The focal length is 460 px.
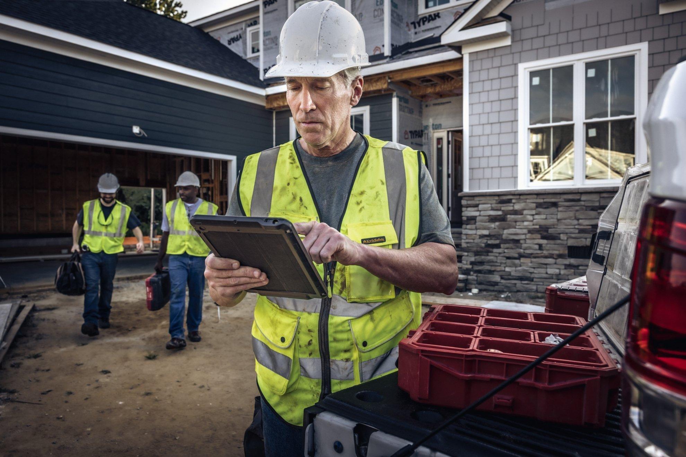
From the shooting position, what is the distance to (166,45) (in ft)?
41.0

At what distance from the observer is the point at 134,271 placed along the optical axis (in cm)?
1251

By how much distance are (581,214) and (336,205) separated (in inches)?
294

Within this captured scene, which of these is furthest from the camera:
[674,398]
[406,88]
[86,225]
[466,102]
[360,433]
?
[406,88]

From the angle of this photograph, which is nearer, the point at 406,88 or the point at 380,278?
the point at 380,278

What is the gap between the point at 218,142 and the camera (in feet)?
41.0

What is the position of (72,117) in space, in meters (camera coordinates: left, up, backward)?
(5.77, 2.38, -9.80)

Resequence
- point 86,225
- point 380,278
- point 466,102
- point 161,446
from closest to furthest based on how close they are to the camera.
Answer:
point 380,278
point 161,446
point 86,225
point 466,102

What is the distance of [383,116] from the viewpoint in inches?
469

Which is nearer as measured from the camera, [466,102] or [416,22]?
[466,102]

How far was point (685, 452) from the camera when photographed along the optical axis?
65 cm

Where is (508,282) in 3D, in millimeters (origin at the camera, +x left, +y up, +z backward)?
(-3213, -1053, -8898)

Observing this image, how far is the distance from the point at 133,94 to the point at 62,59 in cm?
153

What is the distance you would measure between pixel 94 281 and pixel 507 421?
7188 mm

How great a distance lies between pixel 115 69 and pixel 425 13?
26.9 feet

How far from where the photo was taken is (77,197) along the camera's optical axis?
60.1 feet

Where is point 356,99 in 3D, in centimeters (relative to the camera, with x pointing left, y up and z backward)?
(-6, 58, -206)

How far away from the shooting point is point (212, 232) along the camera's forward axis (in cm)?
147

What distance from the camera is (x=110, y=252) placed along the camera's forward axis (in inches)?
284

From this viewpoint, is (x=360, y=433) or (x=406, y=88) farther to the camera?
(x=406, y=88)

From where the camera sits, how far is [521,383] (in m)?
1.20

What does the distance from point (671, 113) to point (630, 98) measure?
859 cm

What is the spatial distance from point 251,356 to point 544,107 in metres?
6.78
